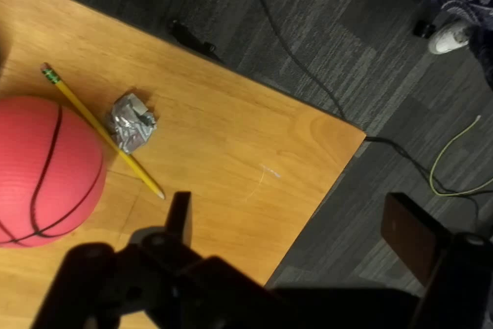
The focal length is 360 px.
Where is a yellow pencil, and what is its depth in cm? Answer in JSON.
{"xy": [49, 72], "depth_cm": 31.0}
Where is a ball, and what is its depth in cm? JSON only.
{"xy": [20, 169], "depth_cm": 23.7}
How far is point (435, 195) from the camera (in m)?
1.960
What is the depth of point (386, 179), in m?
1.804
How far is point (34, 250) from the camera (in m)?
0.400
